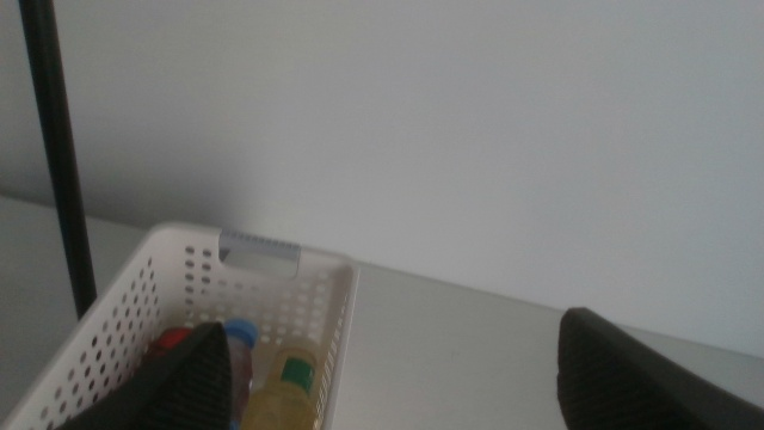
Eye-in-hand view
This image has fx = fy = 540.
**What's the fingertip-to-target distance if the target is the tea bottle @ (287,388) in mm? Just the number.**
371

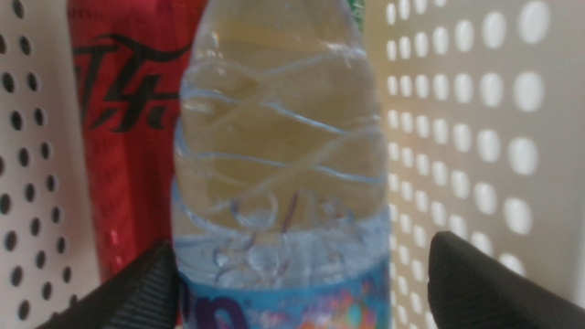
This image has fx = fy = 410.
**What's the fingertip-to-target distance if the target is the red soda can @ (129,120) in mm? Just the number.**
74

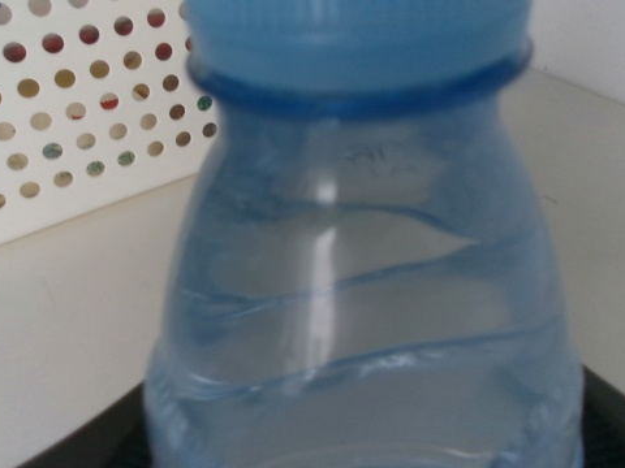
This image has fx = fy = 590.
**What's the fingertip-to-target distance if the target is the white perforated dustbin @ (38,117) in mm? Just the number.**
223

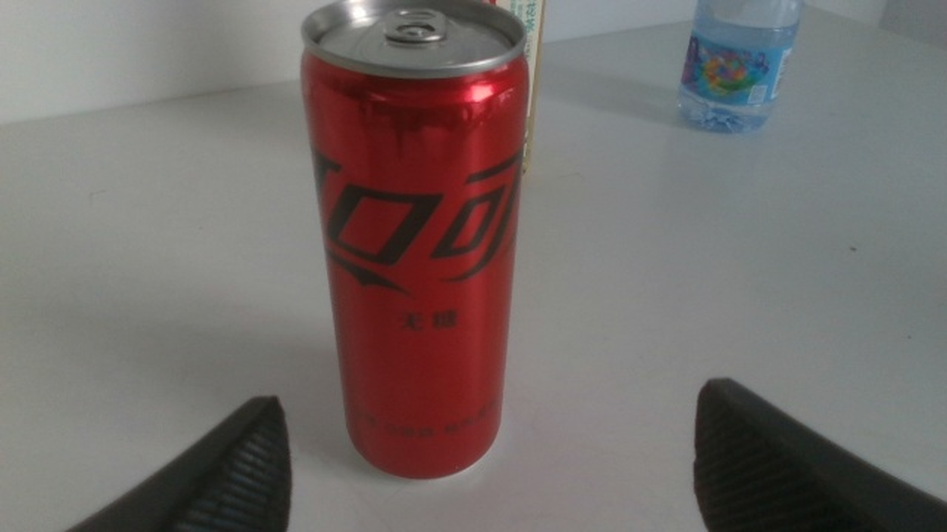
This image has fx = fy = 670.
**What's the fingertip-to-target distance if the target is the can @ (418,237) in mm? Just the number.**
57

